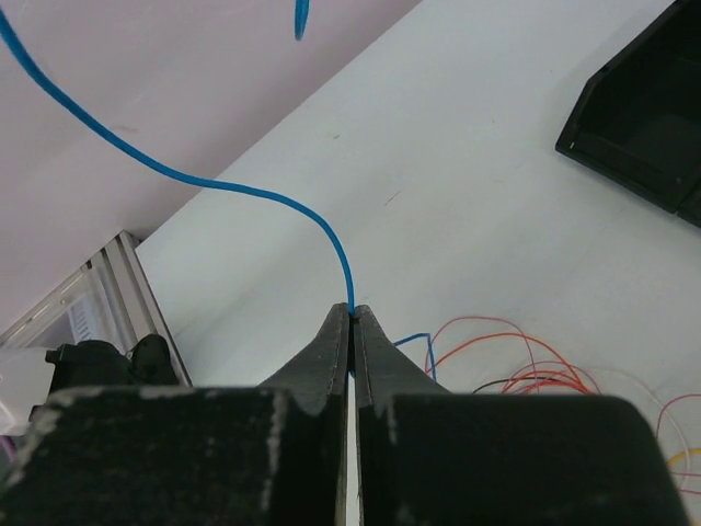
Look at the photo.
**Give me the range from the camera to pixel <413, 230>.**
46.8 centimeters from the camera.

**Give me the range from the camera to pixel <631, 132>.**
42.0 centimeters from the camera.

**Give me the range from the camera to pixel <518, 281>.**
40.2 centimeters from the camera.

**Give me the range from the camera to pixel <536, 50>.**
51.6 centimeters from the camera.

